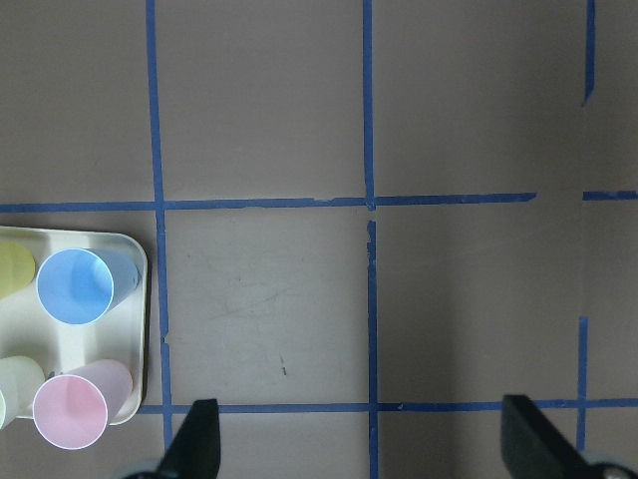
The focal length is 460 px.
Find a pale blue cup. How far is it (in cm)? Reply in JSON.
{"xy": [81, 283], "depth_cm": 50.3}
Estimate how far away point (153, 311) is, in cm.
53.7
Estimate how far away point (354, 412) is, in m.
0.542
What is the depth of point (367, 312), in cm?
53.3
